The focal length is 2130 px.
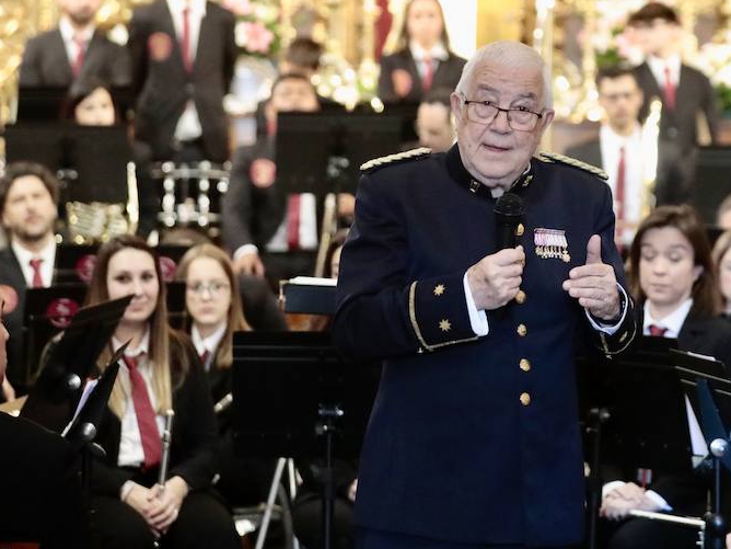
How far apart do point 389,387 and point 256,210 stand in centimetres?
593

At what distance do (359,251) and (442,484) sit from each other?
1.63ft

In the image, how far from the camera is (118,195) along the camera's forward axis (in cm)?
973

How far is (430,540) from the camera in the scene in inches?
165

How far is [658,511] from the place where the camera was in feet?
20.8

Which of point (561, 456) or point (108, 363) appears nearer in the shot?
point (561, 456)

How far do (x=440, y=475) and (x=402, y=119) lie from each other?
18.5ft

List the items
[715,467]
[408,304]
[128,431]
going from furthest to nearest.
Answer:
[128,431]
[715,467]
[408,304]

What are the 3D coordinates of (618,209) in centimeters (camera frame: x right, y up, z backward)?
(117, 30, -981)

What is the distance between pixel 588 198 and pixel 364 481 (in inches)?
28.6

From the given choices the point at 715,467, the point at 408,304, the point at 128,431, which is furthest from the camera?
the point at 128,431

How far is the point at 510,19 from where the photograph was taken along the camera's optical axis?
1231cm

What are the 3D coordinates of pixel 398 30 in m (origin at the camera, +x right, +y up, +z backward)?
(0.20, 1.48, -12.94)

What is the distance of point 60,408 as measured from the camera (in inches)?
240

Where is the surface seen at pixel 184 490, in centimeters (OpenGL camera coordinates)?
(-54, -65, -645)

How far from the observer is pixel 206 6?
1126 centimetres

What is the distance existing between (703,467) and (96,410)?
1.63 m

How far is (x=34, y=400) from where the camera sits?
606cm

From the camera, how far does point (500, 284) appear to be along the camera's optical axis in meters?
3.96

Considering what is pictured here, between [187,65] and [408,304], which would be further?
[187,65]

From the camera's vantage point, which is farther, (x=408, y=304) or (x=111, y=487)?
(x=111, y=487)

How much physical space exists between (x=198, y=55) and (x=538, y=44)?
71.0 inches

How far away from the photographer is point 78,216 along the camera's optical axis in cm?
999
